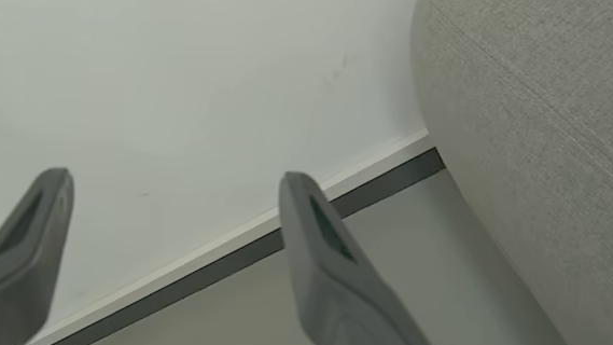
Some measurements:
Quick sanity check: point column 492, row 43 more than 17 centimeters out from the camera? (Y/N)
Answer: Y
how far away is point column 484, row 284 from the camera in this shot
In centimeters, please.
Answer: 63.1
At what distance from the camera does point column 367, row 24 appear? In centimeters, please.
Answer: 60.9
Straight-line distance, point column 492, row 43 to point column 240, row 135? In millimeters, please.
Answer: 365
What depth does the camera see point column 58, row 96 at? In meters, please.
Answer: 0.568
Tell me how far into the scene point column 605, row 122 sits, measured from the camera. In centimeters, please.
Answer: 27.5
